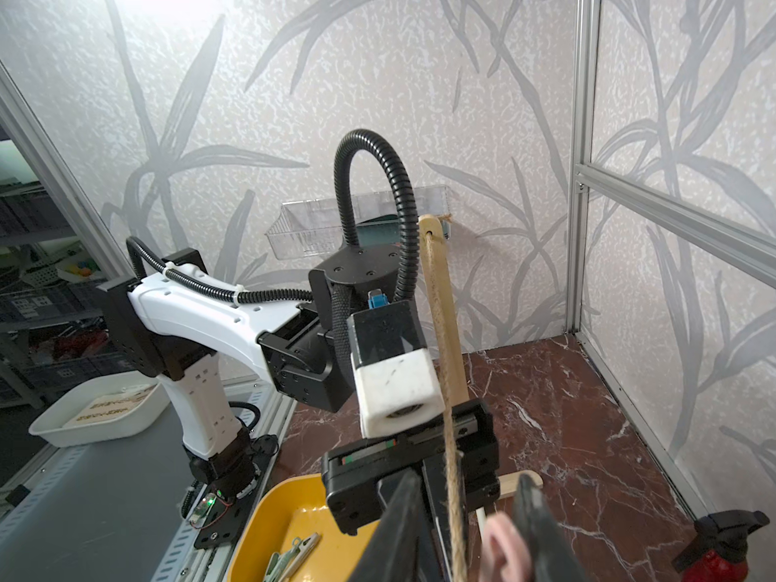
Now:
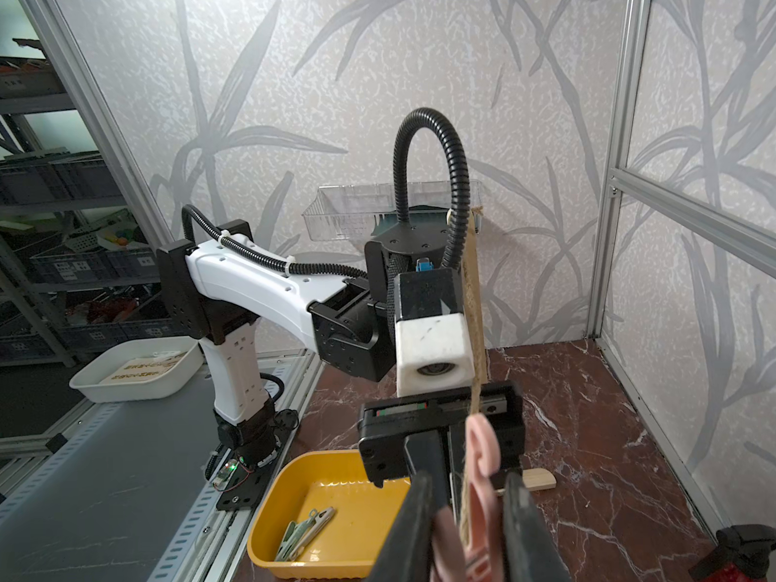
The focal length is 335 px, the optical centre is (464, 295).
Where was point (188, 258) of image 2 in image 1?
[131, 294]
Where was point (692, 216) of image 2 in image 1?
[654, 208]
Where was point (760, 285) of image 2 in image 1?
[722, 272]
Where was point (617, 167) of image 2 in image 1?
[582, 163]
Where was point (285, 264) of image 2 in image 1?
[233, 293]
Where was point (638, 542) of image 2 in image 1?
[625, 535]
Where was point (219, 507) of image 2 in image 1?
[198, 546]
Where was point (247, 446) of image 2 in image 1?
[223, 479]
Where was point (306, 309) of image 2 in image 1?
[255, 340]
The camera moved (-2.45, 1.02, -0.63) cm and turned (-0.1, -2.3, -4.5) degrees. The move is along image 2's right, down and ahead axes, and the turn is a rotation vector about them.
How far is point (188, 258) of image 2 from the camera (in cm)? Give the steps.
Same point in image 1: (131, 294)
Lens distortion: small
With the camera's turn undone = (131, 294) rotated by (0.1, 2.3, 4.5) degrees = (158, 269)
Disparity in x = 158 − 188 = -30 px
Pixels from centre = 158 − 464 = -306 px
Depth = (focal length × move right − pixels from centre × move ahead) / disparity = (335 × (-2.45) − (-306) × (-0.63)) / (-30) = (-820.75 − 192.78) / (-30) = -1013.53 / (-30) = 33.8 cm
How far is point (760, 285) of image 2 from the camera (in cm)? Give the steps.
Same point in image 1: (722, 272)
Lens distortion: small
With the camera's turn undone = (722, 272) rotated by (0.1, 2.3, 4.5) degrees = (745, 292)
Disparity in x = 745 − 760 = -15 px
Pixels from centre = 745 − 464 = 281 px
Depth = (focal length × move right − pixels from centre × move ahead) / disparity = (335 × (-2.45) − 281 × (-0.63)) / (-15) = (-820.75 − (-177.03)) / (-15) = -643.72 / (-15) = 42.9 cm
